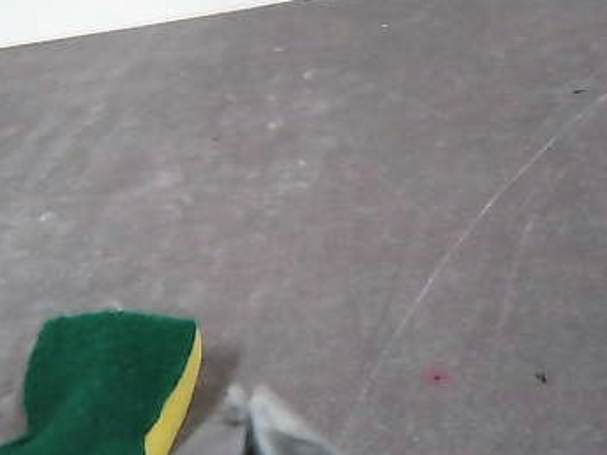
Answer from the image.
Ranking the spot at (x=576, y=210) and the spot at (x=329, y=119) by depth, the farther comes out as the spot at (x=329, y=119).
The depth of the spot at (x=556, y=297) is 34 centimeters.
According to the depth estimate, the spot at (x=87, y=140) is 56 centimeters from the camera.
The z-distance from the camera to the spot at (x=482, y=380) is 30 centimeters.
